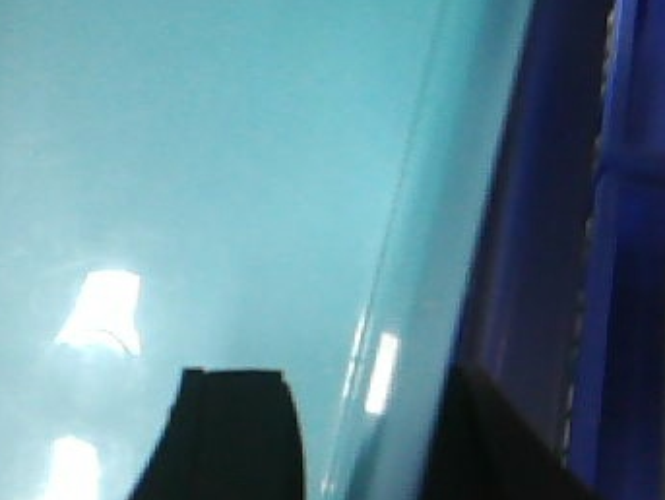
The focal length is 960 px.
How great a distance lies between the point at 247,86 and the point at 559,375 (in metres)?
0.131

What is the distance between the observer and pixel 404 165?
23.4 cm

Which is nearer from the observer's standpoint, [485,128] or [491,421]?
[491,421]

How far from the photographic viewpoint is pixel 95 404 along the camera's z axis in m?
0.208

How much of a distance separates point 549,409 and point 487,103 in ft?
0.466

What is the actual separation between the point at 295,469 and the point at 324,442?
0.130 meters

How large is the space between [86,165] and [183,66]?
30 mm

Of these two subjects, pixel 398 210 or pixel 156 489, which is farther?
pixel 398 210

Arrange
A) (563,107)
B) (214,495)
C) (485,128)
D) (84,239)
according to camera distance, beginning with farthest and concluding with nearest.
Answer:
(563,107), (84,239), (485,128), (214,495)

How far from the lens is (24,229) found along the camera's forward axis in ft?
0.667

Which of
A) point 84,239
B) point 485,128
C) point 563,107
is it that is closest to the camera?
point 485,128

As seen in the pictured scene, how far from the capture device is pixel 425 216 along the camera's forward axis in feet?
0.752

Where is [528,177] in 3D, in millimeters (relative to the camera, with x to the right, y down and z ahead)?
(57, -21, 277)

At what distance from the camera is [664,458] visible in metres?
0.366

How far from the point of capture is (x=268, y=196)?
21.1cm

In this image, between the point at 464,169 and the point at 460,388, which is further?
the point at 464,169

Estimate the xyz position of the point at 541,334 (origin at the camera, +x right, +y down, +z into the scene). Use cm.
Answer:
(6.0, 2.4, 27.8)

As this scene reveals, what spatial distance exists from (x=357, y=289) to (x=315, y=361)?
0.019m

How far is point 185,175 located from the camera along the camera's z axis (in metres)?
0.206

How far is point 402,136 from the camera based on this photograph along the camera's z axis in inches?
9.20

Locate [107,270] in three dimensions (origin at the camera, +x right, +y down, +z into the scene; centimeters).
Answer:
(-4.8, 0.4, 20.5)

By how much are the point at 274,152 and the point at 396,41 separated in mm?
46

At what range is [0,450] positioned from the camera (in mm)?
207
